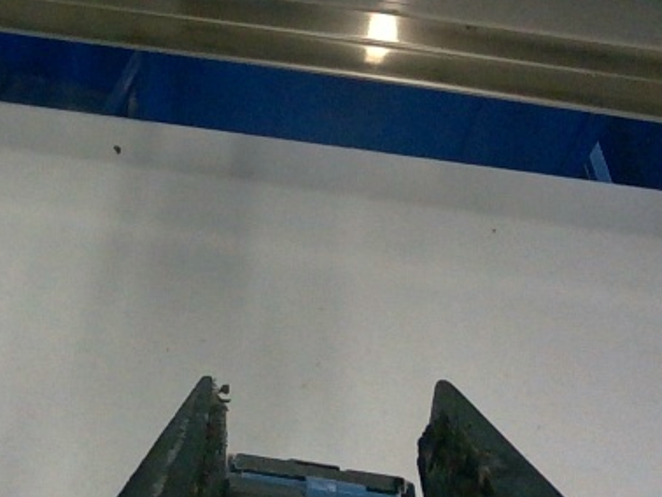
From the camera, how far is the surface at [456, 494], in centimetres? About 8.6 centimeters.
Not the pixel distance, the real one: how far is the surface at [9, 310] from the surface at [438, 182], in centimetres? About 23.2 centimeters.
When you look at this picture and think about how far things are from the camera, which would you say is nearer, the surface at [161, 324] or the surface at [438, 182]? The surface at [161, 324].
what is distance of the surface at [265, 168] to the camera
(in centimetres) About 38.3 centimeters.
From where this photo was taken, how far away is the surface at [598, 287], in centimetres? About 36.8 centimeters.
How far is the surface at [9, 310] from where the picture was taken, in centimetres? About 30.3 centimeters.
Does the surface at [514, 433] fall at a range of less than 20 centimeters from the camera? No.
